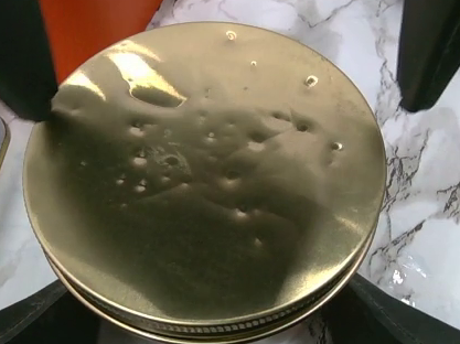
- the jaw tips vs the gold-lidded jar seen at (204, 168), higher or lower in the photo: lower
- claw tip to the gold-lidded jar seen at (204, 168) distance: 0.06 m
